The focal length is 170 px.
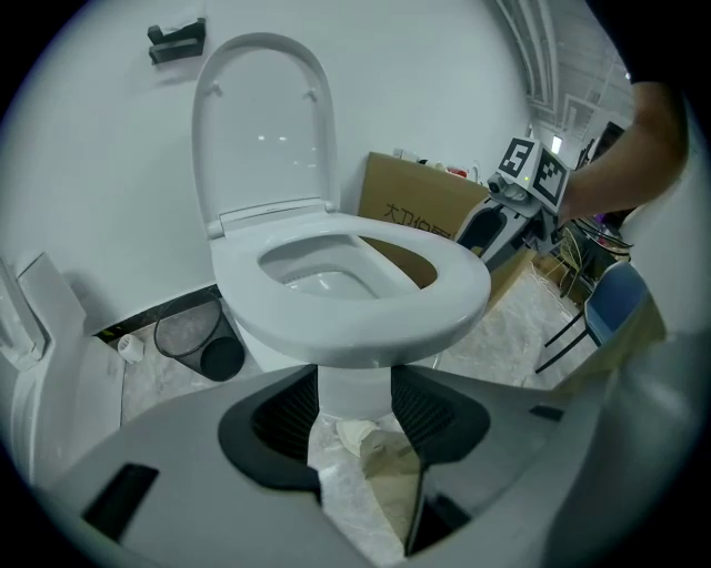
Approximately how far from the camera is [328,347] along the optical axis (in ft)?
0.291

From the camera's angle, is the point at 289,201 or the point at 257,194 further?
the point at 289,201

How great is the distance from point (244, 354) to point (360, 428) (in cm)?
52.7

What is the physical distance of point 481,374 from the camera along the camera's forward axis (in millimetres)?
645

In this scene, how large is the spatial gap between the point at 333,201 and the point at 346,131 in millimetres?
436

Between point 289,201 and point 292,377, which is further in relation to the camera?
point 289,201

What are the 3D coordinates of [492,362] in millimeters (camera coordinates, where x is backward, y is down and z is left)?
(-690, 408, -727)

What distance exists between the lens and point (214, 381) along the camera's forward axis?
0.486 meters

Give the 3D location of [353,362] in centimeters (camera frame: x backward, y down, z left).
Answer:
(-9.0, 4.4, 0.0)

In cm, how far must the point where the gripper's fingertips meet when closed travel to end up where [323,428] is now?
57.7

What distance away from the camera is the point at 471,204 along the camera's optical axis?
1.505 feet

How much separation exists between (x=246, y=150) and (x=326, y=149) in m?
0.232

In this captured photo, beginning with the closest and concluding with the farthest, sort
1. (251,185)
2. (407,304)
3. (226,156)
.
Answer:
(407,304) → (226,156) → (251,185)

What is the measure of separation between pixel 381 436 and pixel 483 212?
0.624 meters

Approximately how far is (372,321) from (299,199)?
508mm

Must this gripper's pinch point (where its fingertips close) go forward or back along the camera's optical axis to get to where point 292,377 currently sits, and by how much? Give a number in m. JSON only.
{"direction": "back", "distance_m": 0.036}

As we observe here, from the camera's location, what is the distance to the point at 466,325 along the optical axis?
10.0 cm

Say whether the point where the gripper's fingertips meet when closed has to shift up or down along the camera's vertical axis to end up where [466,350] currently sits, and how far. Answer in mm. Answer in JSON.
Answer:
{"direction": "down", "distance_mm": 281}

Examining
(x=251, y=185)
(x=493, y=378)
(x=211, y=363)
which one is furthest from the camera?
(x=493, y=378)

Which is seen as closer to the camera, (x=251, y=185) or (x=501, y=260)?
(x=501, y=260)

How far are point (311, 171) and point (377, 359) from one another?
1.825 ft

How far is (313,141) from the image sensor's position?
409mm

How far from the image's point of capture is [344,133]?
2.004ft

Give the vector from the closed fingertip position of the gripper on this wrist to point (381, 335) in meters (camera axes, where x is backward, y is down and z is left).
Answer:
(0.018, -0.024, -0.008)

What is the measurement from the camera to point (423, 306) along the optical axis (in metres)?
0.106

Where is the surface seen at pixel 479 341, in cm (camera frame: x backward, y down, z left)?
(-77.7, 31.1, -68.9)

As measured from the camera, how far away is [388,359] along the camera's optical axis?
91 mm
